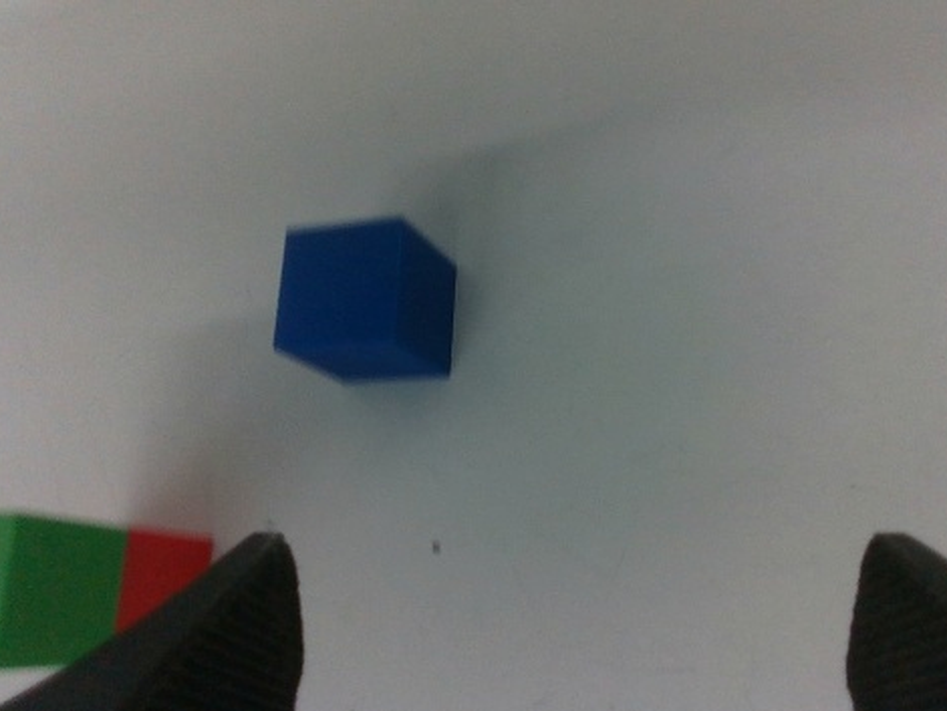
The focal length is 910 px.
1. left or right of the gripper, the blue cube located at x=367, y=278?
left
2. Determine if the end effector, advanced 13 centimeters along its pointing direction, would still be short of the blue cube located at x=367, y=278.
yes
